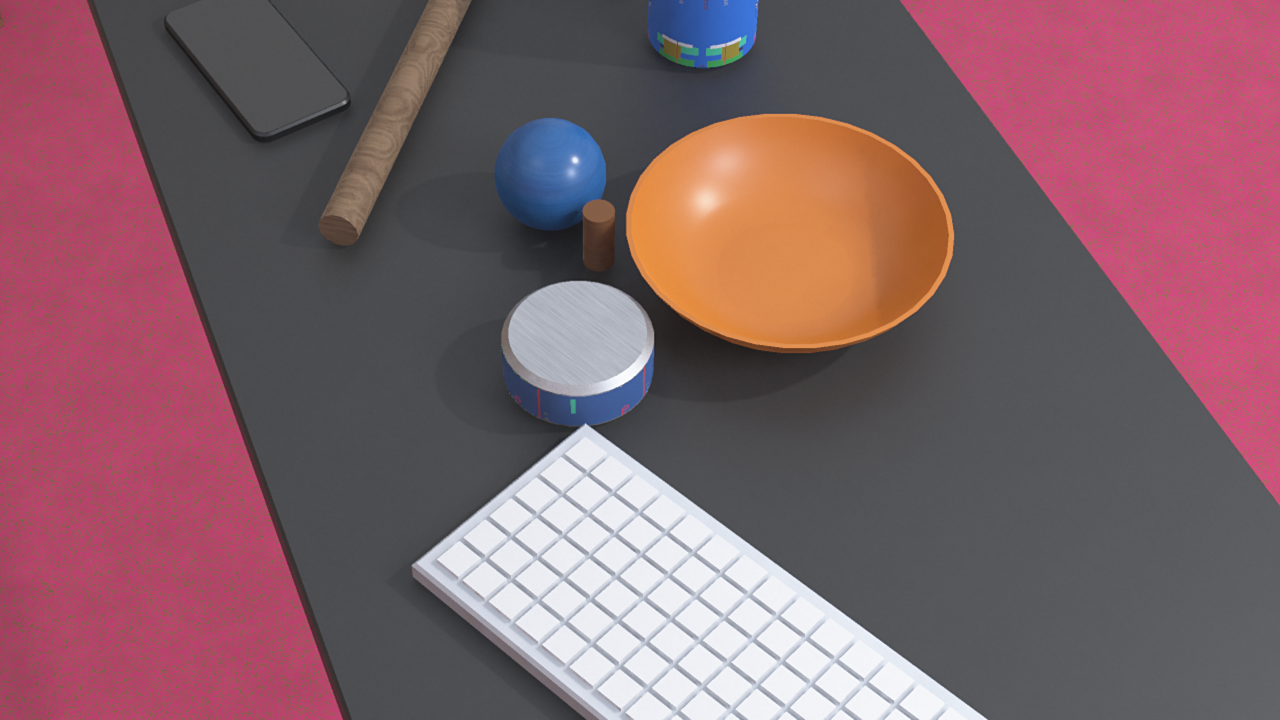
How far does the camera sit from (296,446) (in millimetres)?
1131

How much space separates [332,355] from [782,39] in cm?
38.8

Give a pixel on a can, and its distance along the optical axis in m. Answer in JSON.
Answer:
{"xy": [577, 353], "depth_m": 1.132}

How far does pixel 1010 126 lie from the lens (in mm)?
2598

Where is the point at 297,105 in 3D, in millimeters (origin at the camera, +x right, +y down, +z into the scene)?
(-216, -161, 1299)

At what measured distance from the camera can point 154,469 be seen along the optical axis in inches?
87.62

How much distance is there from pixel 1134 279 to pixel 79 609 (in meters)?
1.251

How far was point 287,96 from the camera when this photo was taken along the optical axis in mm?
1305

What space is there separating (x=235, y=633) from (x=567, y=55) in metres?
0.956

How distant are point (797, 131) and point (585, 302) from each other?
18.9cm

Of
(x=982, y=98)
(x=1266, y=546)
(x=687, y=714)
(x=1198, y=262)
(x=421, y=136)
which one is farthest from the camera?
(x=982, y=98)

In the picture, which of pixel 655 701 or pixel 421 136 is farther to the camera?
pixel 421 136

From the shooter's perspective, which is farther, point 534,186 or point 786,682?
point 534,186

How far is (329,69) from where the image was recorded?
1324 millimetres

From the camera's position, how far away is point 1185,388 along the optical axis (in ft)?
3.827

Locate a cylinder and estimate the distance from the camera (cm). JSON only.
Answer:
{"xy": [598, 235], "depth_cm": 119.7}

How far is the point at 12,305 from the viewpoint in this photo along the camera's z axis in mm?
2379

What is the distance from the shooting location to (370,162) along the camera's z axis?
124.3 centimetres

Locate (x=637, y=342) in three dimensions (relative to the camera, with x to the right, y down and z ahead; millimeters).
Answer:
(-1, -10, 1137)
